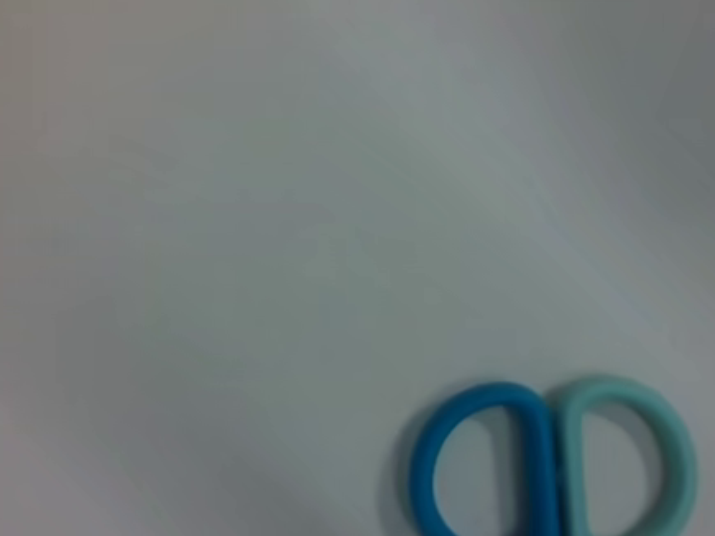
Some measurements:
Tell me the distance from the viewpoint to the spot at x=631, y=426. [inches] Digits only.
7.5

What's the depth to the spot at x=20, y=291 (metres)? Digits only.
0.175

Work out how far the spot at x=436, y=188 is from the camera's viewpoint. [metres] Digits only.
0.188

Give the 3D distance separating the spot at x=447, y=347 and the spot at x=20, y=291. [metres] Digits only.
0.078

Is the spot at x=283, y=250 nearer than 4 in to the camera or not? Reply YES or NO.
NO

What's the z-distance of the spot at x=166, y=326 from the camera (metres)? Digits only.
0.179

